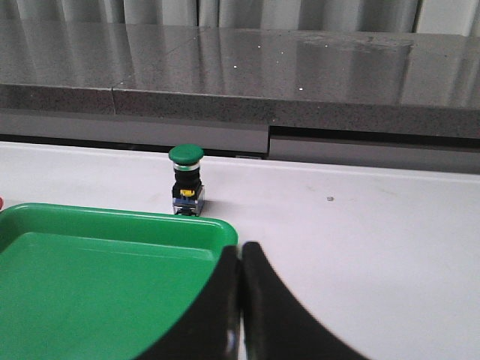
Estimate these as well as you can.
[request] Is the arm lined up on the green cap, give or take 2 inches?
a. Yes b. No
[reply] b
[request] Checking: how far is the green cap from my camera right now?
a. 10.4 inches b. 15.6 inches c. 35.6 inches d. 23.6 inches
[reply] b
